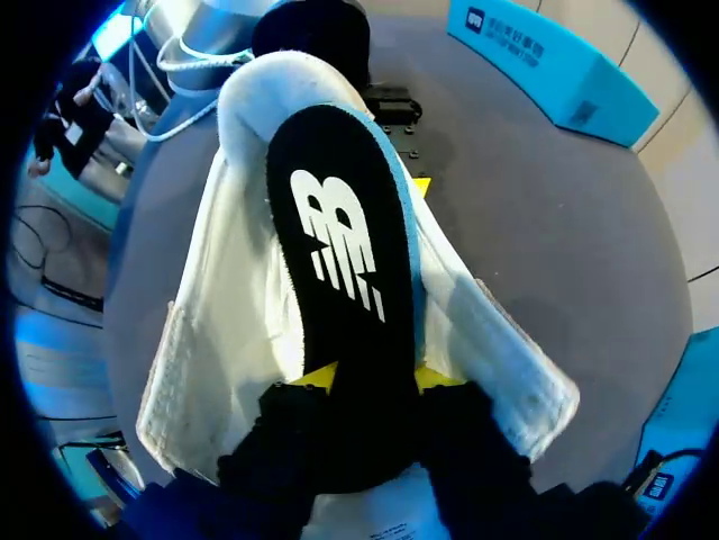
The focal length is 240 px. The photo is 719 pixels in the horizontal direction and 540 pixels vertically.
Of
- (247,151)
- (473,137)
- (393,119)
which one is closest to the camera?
(247,151)

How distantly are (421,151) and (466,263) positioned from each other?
102 millimetres

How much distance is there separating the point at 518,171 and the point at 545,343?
14.8cm

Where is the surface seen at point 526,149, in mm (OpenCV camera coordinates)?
(154, -130, 180)

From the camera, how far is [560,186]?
168mm

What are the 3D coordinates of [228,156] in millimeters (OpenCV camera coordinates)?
(-55, -45, 68)

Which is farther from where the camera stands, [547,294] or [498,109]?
[498,109]

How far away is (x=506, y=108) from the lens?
198 millimetres

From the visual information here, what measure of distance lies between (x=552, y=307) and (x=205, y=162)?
35.3cm

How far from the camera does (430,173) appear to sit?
169mm

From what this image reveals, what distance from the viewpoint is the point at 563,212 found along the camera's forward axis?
16.0 centimetres

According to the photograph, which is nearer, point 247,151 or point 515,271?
point 247,151

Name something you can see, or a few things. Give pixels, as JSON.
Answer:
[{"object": "insole", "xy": [337, 249]}]

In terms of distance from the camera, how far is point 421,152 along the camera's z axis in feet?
0.575

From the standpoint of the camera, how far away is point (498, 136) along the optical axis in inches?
7.20

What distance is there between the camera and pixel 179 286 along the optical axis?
0.151 metres

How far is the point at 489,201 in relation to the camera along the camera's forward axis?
16.2 cm

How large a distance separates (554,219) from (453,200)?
0.098 meters
